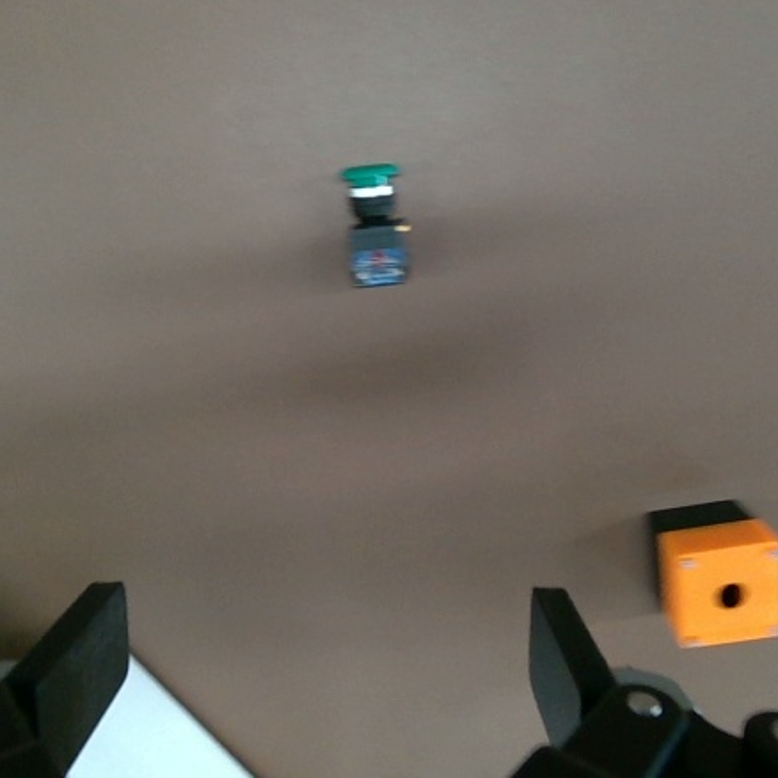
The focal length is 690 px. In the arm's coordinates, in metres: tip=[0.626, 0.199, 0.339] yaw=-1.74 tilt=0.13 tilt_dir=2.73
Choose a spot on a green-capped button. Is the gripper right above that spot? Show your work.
Green-capped button: at (373, 226)
Where the gripper would land: (375, 324)
Offset right in the image ≈ 0.001 m
Offset up in the image ≈ 0.072 m
Image right, in the arm's axes = (cos(yaw), sin(yaw)) = (cos(-1.74), sin(-1.74)) = (-0.168, -0.986)
Image up, in the arm's axes = (-sin(yaw), cos(yaw)) = (0.986, -0.168)
Move = offset right * image right + offset up * image up = 0.001 * (-0.168, -0.986) + 0.072 * (0.986, -0.168) = (0.071, -0.013) m
New position = tip + move = (0.626, 0.199) + (0.071, -0.013) = (0.697, 0.186) m
Length of the move = sqrt(0.071^2 + (-0.013)^2) = 0.072 m
Lined up (within 0.02 m)? 0.072 >= 0.02, so no
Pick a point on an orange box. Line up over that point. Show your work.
Orange box: at (720, 574)
Where the gripper would land: (375, 324)
Offset right in the image ≈ 0.241 m
Offset up in the image ≈ -0.170 m
Image right, in the arm's axes = (cos(yaw), sin(yaw)) = (cos(-1.74), sin(-1.74)) = (-0.168, -0.986)
Image up, in the arm's axes = (-sin(yaw), cos(yaw)) = (0.986, -0.168)
Move = offset right * image right + offset up * image up = 0.241 * (-0.168, -0.986) + (-0.170) * (0.986, -0.168) = (-0.208, -0.209) m
New position = tip + move = (0.626, 0.199) + (-0.208, -0.209) = (0.418, -0.010) m
Length of the move = sqrt((-0.208)^2 + (-0.209)^2) = 0.295 m
Lined up before the move (within 0.02 m)? 0.295 >= 0.02, so no
